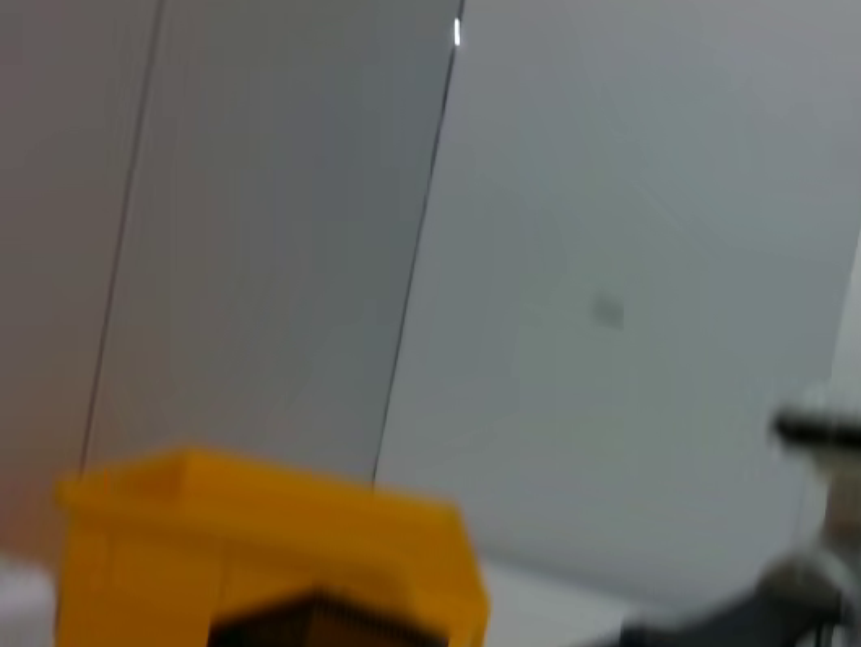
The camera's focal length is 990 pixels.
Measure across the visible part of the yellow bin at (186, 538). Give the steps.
Actual size ≈ 25.0 cm
Edge pixels: (61, 584), (488, 603)
Size in pixels = sqrt((488 - 61)^2 + (603 - 584)^2) = 427 px
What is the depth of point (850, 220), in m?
0.878
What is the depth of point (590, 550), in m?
0.932
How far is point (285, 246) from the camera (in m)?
0.753
